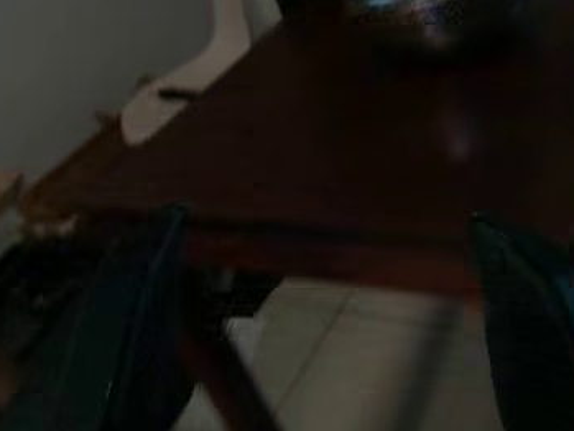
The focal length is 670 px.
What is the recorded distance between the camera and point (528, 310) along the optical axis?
0.09m

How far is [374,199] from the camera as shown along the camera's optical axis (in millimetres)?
394

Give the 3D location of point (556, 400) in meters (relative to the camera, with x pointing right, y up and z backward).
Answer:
(0.032, -0.022, -0.083)

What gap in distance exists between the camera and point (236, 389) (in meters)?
0.70

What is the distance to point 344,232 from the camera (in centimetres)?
38.3

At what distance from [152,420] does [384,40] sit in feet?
1.53

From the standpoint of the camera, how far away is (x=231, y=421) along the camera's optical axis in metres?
0.71

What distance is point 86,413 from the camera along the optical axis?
70mm

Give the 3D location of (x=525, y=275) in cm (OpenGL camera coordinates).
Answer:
(3.2, -0.8, -9.2)

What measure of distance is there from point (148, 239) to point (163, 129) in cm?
55.1

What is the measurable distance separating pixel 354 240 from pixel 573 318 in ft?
0.98

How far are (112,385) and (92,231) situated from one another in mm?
480

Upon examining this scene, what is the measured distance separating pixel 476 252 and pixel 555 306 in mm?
29

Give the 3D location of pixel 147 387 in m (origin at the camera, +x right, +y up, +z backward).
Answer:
(-0.017, -0.021, -0.083)

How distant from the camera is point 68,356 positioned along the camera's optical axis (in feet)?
0.25

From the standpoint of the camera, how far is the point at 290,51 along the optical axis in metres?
0.69

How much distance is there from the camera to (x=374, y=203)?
15.39 inches
